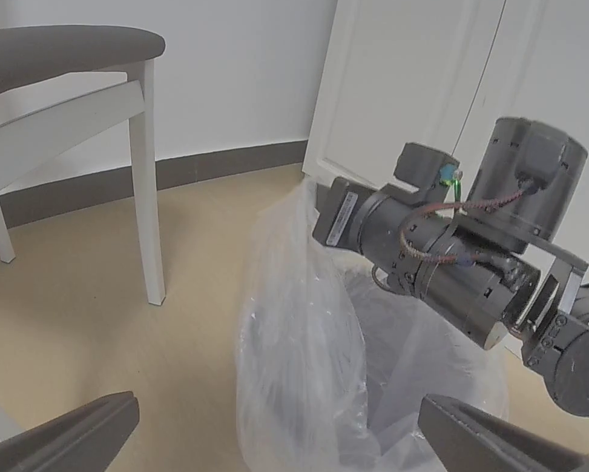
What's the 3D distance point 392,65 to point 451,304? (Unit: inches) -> 25.1in.
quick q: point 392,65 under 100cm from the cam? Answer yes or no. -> Yes.
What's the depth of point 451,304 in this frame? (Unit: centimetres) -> 17.8cm.
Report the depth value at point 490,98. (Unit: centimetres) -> 51.1cm.
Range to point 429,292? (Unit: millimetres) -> 190mm.
